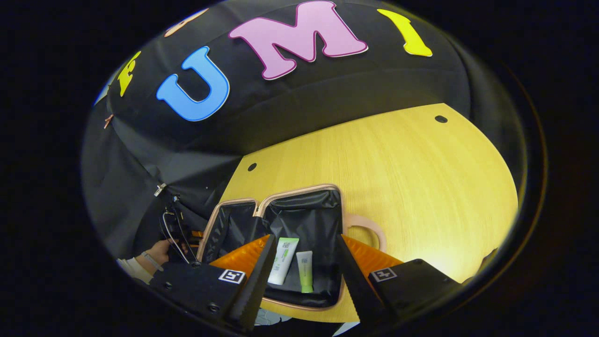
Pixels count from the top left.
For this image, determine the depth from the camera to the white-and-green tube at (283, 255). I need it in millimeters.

That's 300 mm.

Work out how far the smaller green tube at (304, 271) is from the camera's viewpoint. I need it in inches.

That's 10.0 in.

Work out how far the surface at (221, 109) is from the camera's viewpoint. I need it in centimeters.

The depth is 47.5 cm.

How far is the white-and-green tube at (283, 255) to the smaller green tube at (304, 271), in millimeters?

It's about 70 mm.

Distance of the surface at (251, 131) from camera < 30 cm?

Nope.

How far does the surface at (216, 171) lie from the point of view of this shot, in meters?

Depth: 0.780 m.

